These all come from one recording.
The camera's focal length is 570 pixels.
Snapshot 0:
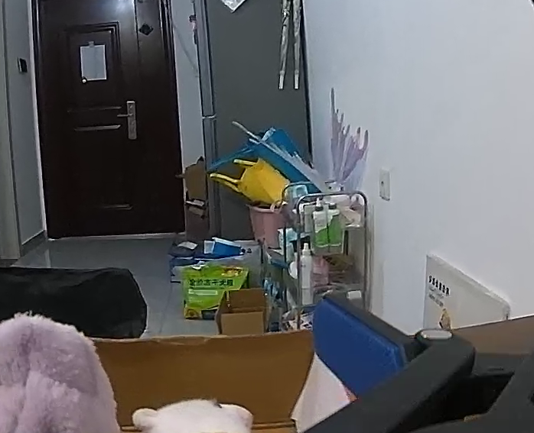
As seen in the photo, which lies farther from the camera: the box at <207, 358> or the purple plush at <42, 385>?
box
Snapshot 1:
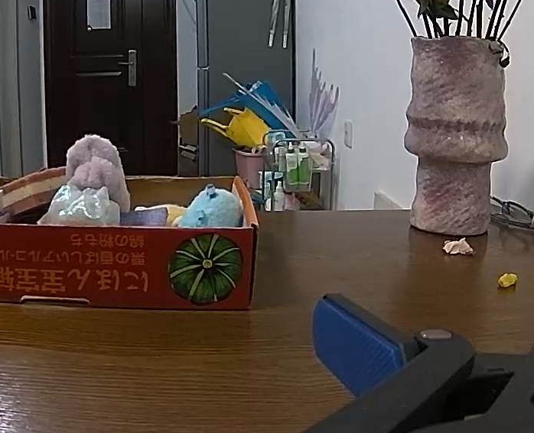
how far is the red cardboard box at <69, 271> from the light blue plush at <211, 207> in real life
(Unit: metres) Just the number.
0.13
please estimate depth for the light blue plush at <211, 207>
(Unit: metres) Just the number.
0.48
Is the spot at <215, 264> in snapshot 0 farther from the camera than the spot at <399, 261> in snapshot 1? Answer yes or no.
Yes.
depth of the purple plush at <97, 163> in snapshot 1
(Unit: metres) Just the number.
0.47
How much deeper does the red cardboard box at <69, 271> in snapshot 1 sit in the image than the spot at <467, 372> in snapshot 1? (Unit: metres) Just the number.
0.34
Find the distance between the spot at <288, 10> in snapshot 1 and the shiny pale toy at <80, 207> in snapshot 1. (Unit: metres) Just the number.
2.87
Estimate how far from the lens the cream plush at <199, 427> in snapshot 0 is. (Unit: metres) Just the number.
0.27
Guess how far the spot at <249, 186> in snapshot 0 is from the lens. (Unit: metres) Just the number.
2.58
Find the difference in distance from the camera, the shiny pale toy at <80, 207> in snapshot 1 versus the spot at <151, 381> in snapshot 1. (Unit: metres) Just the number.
0.08
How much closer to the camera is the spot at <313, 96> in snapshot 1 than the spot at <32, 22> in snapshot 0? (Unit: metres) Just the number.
1.56
